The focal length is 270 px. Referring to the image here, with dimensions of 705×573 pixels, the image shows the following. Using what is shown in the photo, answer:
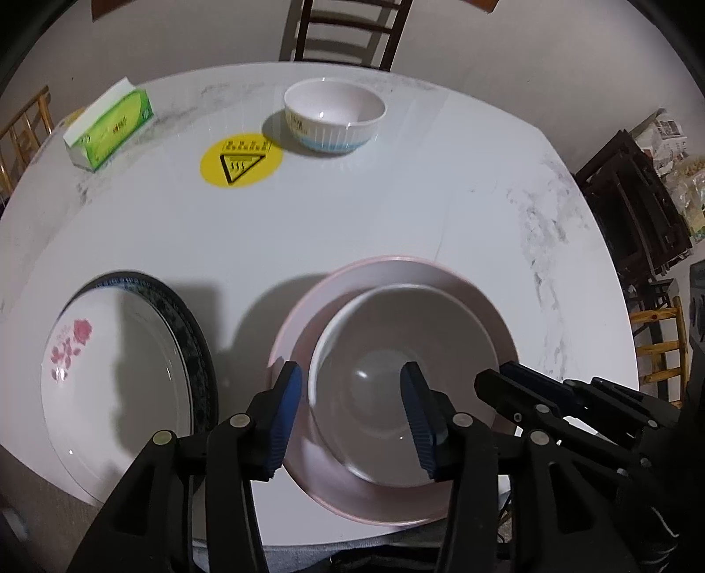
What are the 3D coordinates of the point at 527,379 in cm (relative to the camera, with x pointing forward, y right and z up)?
(12.9, 10.3, -4.7)

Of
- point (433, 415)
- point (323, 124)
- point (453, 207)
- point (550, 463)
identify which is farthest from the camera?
point (453, 207)

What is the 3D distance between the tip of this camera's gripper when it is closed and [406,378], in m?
0.034

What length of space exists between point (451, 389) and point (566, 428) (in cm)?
9.1

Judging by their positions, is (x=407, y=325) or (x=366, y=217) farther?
(x=366, y=217)

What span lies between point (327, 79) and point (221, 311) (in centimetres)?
29.9

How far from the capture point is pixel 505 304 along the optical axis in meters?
0.263

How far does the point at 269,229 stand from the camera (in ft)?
0.780

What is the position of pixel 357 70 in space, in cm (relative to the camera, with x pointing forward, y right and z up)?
(39.8, 1.3, 45.7)

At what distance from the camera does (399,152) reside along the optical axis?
12.33 inches

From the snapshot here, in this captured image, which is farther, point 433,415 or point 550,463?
point 433,415

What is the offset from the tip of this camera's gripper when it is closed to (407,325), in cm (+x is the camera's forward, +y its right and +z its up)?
(3.4, 3.5, 1.9)

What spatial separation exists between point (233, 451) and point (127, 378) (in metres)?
0.180

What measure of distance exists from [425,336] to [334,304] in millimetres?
64

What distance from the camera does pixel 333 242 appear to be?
0.806 ft

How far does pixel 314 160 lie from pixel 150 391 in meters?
0.284

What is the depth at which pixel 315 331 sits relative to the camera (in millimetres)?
142

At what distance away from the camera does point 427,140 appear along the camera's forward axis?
0.338 metres

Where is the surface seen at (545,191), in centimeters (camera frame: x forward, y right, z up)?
(37.7, 36.0, 20.0)

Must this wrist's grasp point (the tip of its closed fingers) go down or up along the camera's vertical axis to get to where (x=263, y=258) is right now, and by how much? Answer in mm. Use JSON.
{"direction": "up", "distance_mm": 71}

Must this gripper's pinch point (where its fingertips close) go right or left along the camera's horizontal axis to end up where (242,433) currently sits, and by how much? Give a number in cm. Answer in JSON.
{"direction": "left", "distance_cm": 3.3}

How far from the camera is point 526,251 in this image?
301mm

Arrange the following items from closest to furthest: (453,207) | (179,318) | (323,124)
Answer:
1. (179,318)
2. (323,124)
3. (453,207)

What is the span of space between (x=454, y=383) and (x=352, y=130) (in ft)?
0.799

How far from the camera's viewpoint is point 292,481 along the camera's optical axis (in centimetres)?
17.0

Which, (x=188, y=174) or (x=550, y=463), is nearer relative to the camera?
(x=550, y=463)

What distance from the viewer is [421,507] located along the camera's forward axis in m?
0.106
